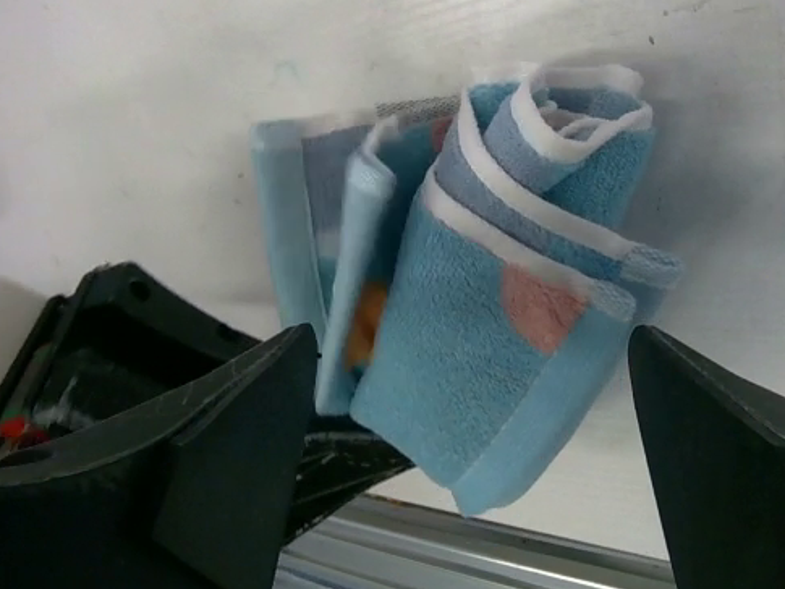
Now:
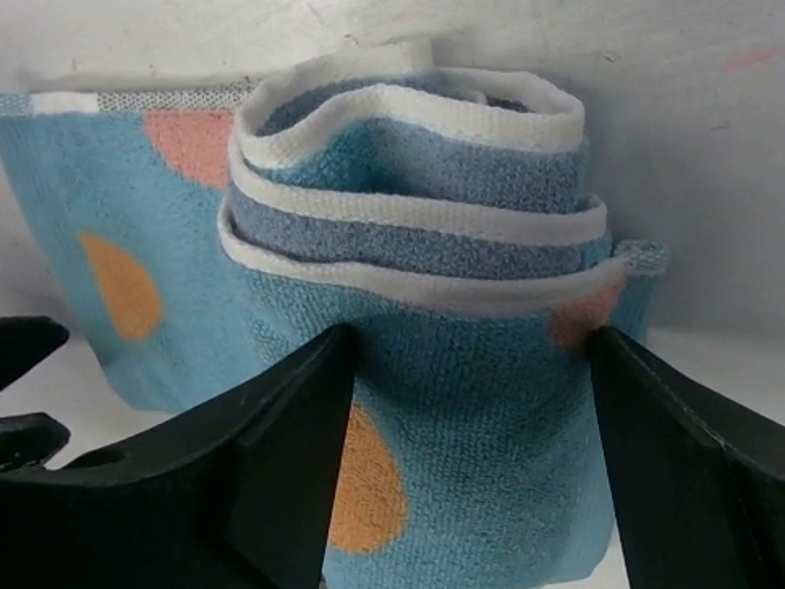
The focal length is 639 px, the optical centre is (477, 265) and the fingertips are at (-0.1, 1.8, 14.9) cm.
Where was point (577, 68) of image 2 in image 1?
out of view
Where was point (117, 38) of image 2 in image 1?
[417, 50]
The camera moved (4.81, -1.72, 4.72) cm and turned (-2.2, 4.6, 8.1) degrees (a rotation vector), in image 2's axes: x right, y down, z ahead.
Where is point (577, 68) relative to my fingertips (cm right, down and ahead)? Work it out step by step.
Same point in image 1: out of view, so can't triangulate
Depth: about 13.0 cm
Right of the camera = (x - centre x) * depth / focal length = (577 - 477) * 13.0 / 639 = 2.0 cm
Down from the camera = (y - centre y) * depth / focal length = (68 - 265) * 13.0 / 639 = -4.0 cm
From the fingertips = (right, down, depth) - fingertips = (2.0, -4.0, 13.0) - (-0.1, 1.8, 14.9) = (2.1, -5.8, -1.9) cm
Is that point where the fingertips would close? no
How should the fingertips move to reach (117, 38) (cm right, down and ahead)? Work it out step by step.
Same point in image 1: (417, 50)
Lens distortion: small
Corrected for the turn = (417, 50) rotated by (2.2, -4.6, -8.1) degrees = (331, 34)
Shift in x = 331 - 117 = 214 px
Pixels from centre = 331 - 477 = -146 px
Depth = (focal length * move right - pixels from centre * move ahead) / shift = (639 * 4.81 - (-146) * 4.72) / 214 = (3073.59 - (-689.12)) / 214 = 3762.71 / 214 = 17.6 cm
Right of the camera: about -10.1 cm
Down from the camera: about -6.4 cm
From the fingertips = (right, down, depth) - fingertips = (-10.1, -6.4, 17.6) - (-0.1, 1.8, 14.9) = (-10.0, -8.2, 2.7) cm
Is that point where the fingertips would close? no
